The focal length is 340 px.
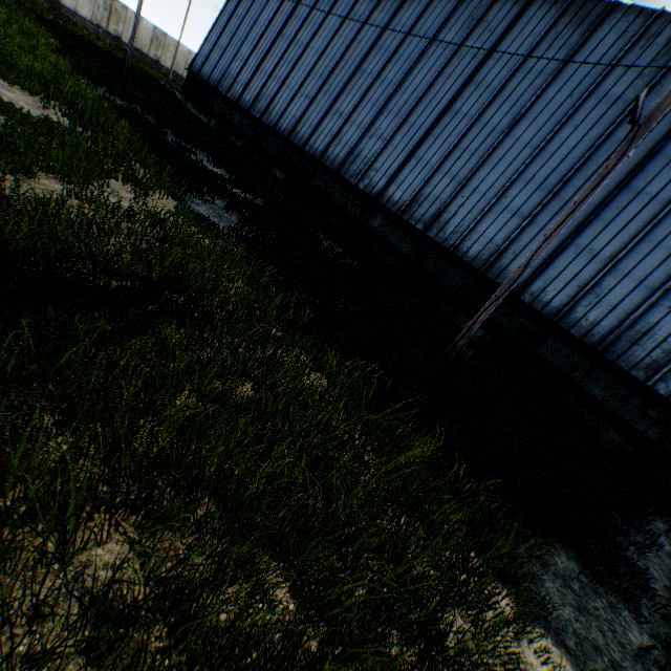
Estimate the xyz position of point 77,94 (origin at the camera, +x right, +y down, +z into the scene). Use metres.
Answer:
(-7.94, -7.39, 10.30)

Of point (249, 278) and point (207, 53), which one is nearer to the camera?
point (249, 278)

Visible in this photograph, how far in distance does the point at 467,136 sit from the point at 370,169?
4.14 m

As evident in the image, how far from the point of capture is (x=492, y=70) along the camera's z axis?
43.4 feet

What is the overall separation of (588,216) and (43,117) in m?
15.4

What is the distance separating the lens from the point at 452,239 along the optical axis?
13.0 meters

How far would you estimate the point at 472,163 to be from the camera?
13.1m

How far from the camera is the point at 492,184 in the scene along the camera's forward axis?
1257 cm

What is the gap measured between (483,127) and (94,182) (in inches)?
526

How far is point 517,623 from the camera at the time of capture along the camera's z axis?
10.8 feet

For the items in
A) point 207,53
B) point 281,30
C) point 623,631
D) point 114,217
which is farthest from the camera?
point 207,53

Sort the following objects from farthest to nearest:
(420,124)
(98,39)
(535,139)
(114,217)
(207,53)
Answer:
(98,39) → (207,53) → (420,124) → (535,139) → (114,217)

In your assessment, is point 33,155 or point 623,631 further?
point 33,155

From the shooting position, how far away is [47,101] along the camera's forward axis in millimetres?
8211

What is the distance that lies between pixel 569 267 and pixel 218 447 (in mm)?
12290

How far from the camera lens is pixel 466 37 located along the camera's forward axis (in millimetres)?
13914

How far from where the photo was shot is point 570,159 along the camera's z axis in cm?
1142

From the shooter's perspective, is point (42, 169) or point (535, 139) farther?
point (535, 139)

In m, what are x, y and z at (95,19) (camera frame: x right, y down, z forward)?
(-22.33, -29.46, 31.27)

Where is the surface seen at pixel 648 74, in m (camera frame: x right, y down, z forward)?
(10.01, -8.33, 10.73)

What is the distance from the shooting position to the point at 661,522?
7902 millimetres

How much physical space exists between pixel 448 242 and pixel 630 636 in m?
11.5

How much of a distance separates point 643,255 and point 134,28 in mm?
25906
